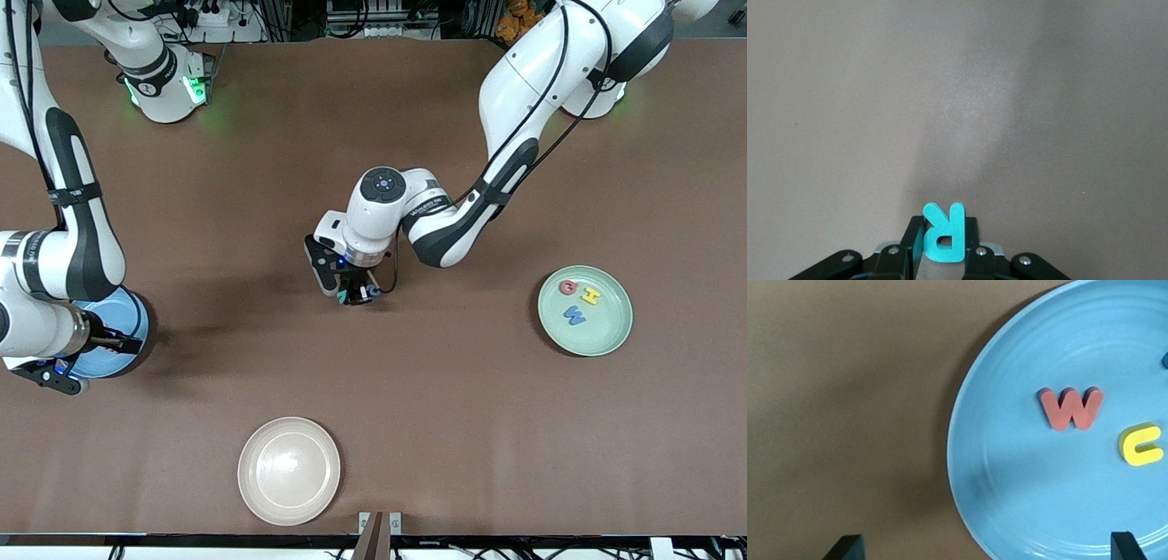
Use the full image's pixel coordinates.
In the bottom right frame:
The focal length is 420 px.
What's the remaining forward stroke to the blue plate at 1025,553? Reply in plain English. About 8.3cm, forward only.
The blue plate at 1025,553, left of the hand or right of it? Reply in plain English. Pretty sure it's right.
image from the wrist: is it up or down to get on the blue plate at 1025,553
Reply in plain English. Down in the wrist-cam view.
